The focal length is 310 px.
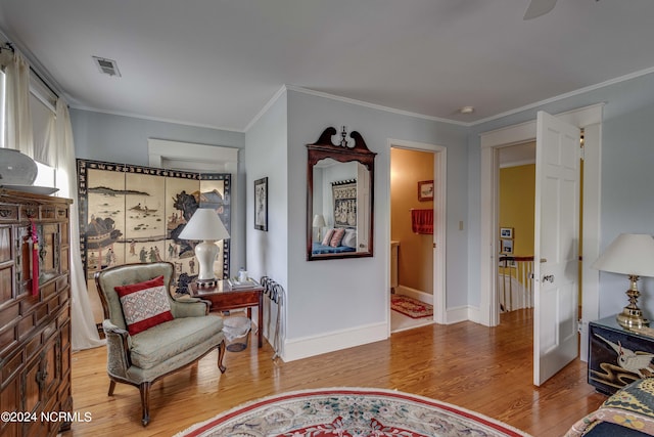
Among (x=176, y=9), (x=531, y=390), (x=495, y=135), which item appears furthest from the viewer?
(x=495, y=135)

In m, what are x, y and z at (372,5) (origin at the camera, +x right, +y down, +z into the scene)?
(0.26, -1.19, 1.73)

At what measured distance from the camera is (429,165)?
4625 mm

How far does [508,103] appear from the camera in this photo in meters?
3.29

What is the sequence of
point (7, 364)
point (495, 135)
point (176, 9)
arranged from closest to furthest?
point (7, 364)
point (176, 9)
point (495, 135)

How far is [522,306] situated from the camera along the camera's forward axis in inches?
177

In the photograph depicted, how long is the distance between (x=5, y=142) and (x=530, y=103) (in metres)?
4.55

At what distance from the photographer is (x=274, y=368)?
2.70 meters

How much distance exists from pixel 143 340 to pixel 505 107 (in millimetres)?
4059

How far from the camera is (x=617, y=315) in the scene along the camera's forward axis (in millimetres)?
2414

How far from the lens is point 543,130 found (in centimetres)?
235

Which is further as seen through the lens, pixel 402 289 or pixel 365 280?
pixel 402 289

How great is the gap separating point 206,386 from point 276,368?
57 cm

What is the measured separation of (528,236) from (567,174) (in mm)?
3356

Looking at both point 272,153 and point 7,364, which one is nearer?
point 7,364

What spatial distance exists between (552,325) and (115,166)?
4.52 m

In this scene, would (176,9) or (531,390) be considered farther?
(531,390)

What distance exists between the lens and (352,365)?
274 cm

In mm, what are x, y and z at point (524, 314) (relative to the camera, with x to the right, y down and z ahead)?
(2702, 1313, 4207)

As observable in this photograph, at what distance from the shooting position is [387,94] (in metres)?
3.01

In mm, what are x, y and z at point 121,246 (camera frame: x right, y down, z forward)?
(-2312, 310, 3457)

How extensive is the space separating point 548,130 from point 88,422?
12.7ft

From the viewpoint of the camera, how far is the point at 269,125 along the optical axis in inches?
131
